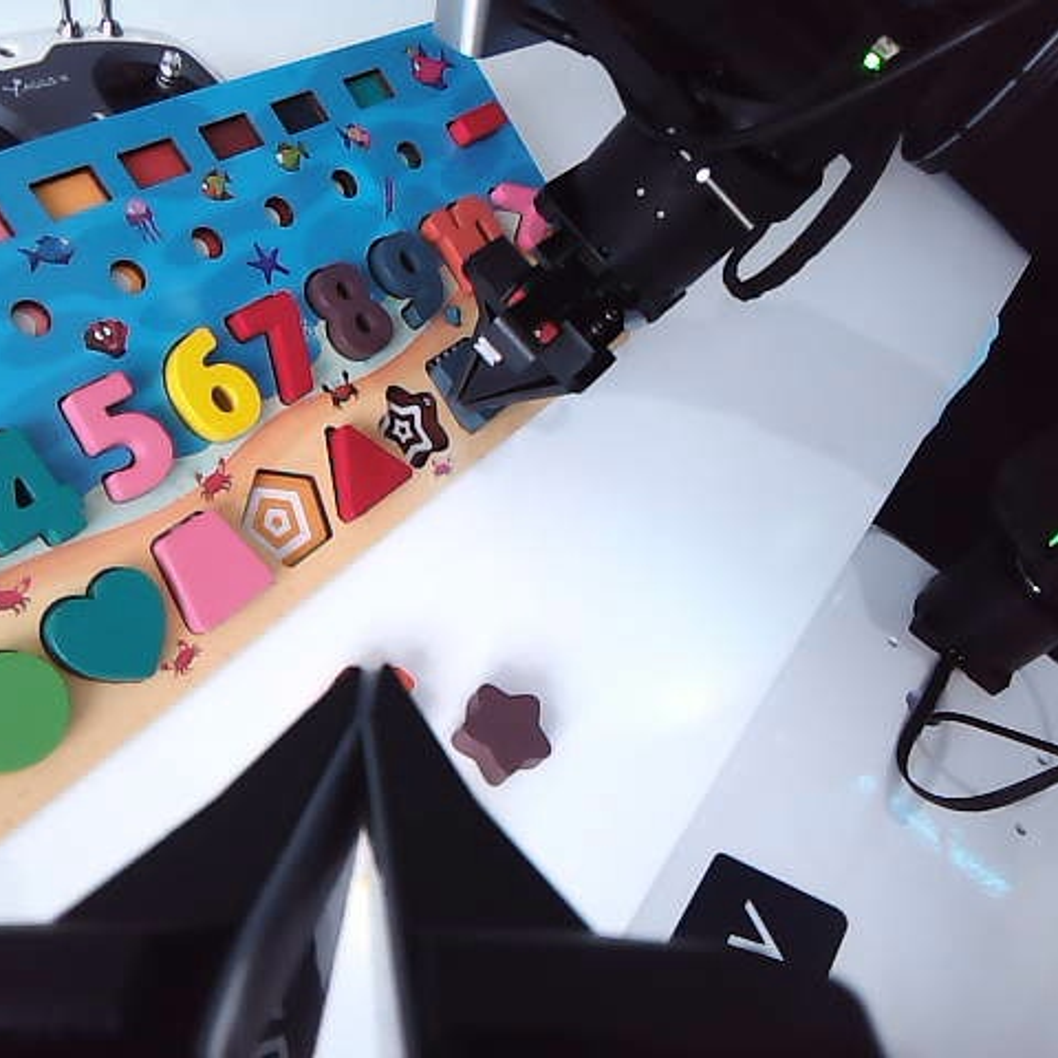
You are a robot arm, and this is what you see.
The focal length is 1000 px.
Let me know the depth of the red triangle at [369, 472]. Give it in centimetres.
I'd say 40.3 centimetres.
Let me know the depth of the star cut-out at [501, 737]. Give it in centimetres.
I'd say 36.7 centimetres.
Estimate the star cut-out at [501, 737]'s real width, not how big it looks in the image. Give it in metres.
0.034 metres or so.
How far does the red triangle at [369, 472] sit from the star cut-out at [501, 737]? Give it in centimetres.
11.7 centimetres
